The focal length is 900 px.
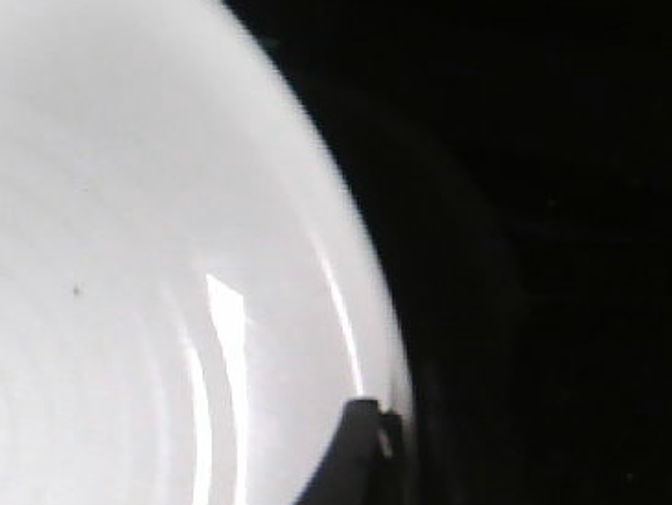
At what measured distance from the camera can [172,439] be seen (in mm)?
129

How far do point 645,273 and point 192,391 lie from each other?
3.28 inches

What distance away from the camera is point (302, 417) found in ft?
0.396

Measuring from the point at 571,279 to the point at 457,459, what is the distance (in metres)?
0.087

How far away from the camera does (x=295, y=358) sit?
12.1cm

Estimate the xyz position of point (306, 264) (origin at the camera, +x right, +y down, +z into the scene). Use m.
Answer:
(-0.004, 0.002, 0.119)

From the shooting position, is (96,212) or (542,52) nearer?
(96,212)

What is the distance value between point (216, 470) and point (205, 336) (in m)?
0.019

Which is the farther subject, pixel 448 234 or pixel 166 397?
pixel 448 234

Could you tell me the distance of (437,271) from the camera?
171 millimetres

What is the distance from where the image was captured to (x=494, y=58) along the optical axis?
0.557 feet

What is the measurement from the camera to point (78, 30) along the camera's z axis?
12.8 cm

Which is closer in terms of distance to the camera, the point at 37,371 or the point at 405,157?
the point at 37,371

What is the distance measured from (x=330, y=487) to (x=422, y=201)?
9.6 cm

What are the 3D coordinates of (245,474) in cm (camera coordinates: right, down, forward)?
(-1.2, 3.0, 12.6)

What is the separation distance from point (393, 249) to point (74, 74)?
0.230 feet

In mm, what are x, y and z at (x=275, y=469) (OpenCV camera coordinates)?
(-8, 29, 124)

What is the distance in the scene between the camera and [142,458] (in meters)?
0.131

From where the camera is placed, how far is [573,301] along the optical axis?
0.164m

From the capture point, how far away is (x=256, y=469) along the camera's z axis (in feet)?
0.411

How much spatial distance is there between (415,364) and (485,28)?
87mm
